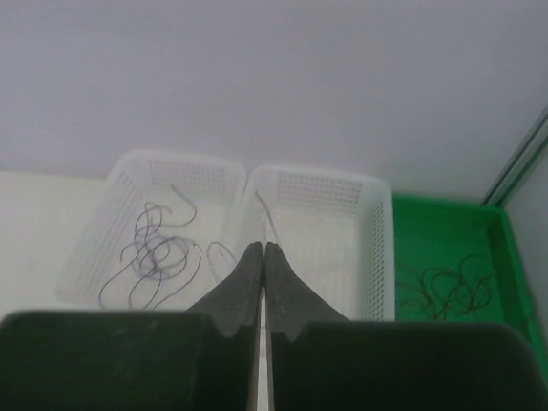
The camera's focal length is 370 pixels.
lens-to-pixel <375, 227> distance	0.691 m.
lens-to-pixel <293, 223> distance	0.775 m.
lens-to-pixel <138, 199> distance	0.777 m.
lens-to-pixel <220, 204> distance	0.798 m.
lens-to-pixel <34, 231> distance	0.765 m.
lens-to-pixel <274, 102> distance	0.638 m.
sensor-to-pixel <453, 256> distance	0.728 m.
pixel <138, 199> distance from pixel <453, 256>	0.645 m.
